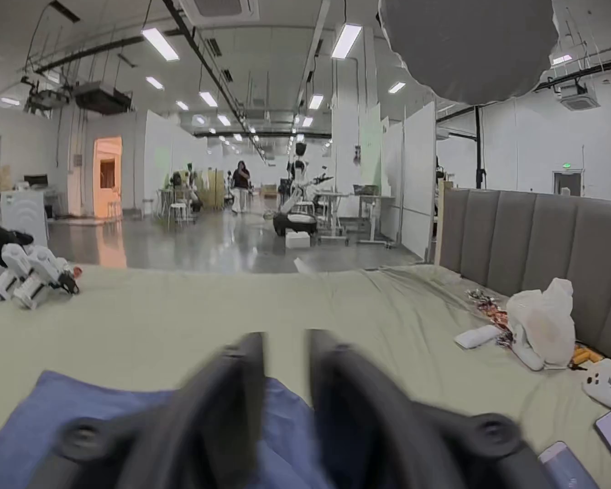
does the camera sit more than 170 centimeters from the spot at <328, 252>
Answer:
yes
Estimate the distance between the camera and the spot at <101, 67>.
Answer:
approx. 434 centimeters
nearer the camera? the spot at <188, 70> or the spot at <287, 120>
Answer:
the spot at <188, 70>
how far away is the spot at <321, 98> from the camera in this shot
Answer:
approx. 641 centimeters
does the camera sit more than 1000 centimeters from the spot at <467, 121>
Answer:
no
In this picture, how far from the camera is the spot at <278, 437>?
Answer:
approx. 31 centimeters
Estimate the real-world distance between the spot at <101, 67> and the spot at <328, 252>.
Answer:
approx. 750 centimeters
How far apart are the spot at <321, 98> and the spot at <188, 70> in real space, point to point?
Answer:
approx. 389 centimeters
